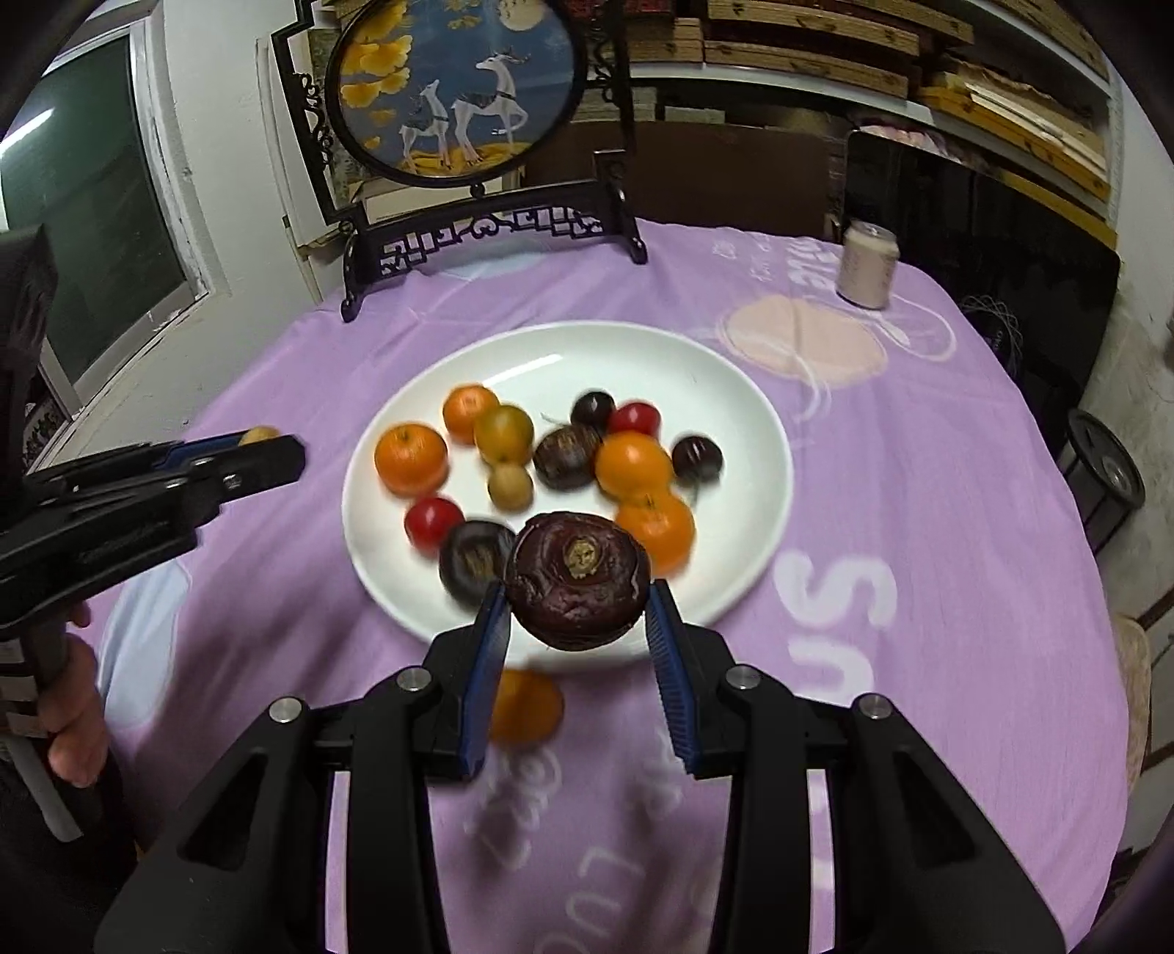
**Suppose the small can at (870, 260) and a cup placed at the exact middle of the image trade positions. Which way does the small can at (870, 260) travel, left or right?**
left

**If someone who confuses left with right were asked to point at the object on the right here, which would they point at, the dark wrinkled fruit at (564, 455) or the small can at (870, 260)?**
the dark wrinkled fruit

